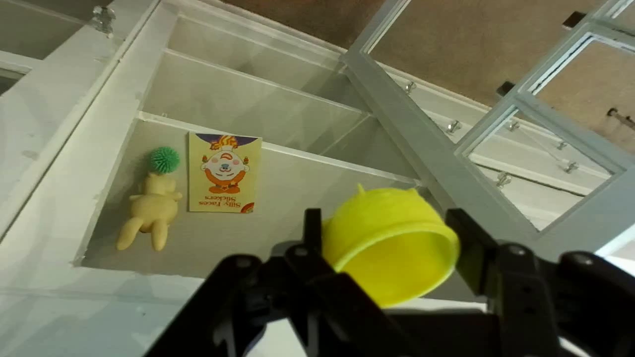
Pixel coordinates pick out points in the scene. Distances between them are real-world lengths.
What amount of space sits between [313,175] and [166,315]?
15.75 inches

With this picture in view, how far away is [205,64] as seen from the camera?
29.06 inches

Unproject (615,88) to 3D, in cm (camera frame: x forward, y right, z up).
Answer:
(154.1, 124.9, 39.3)

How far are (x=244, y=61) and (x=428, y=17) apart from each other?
608 millimetres

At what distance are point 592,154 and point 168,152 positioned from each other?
1.788 feet

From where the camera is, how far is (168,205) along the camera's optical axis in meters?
0.49

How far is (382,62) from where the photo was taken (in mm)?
1229

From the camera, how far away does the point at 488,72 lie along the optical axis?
1.34 m

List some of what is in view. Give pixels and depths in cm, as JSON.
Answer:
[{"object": "sticker book", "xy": [223, 174], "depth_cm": 56.1}, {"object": "green spiky ball", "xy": [164, 159], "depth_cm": 50.4}, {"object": "yellow bowl", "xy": [390, 218], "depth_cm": 15.0}]

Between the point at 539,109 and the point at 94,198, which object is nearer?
the point at 94,198

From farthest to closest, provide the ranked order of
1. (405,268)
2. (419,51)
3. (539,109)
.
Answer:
(419,51) > (539,109) > (405,268)

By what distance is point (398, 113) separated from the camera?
772 millimetres

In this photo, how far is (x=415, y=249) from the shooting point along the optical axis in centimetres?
18.1

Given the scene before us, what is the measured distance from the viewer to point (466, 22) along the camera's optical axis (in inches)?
47.50

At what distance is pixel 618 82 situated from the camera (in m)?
1.52

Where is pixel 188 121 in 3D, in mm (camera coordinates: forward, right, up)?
(801, -289, 131)

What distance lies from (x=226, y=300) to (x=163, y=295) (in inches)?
7.01

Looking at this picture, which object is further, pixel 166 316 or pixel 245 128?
pixel 245 128
